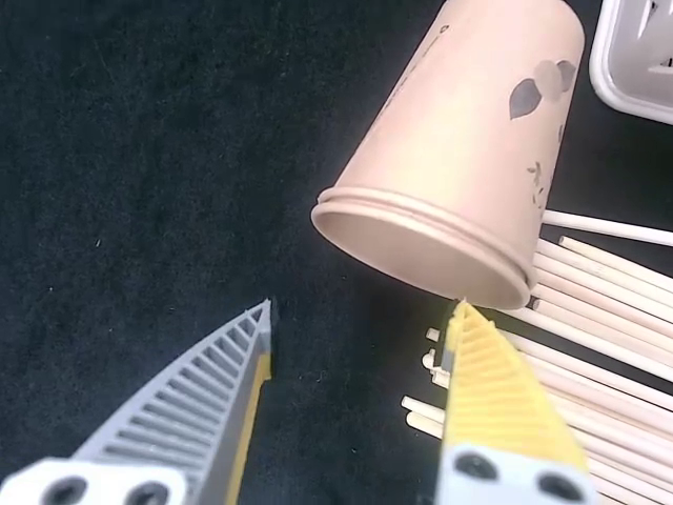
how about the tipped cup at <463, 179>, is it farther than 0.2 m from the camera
no
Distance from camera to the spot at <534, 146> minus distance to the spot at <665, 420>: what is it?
About -0.049 m.
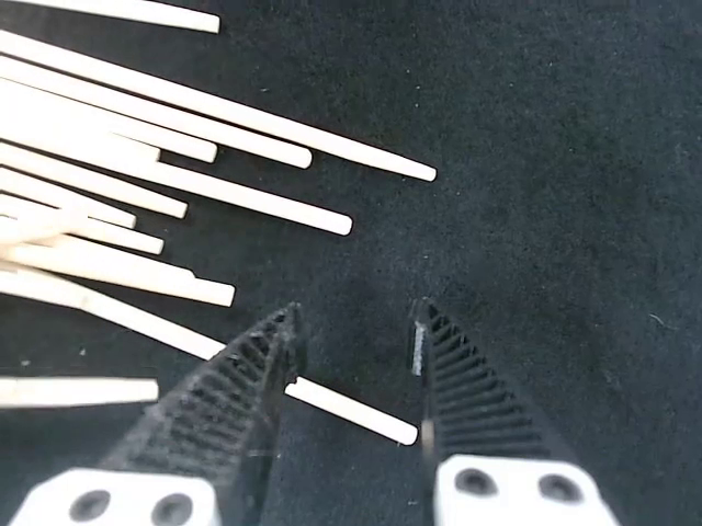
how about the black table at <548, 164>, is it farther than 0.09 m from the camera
yes
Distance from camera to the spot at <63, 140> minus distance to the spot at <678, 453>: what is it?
About -0.022 m.
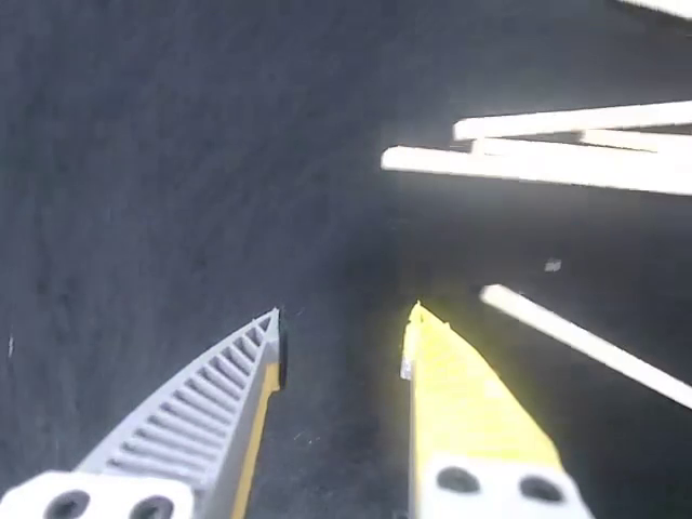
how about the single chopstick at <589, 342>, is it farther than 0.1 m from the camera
yes
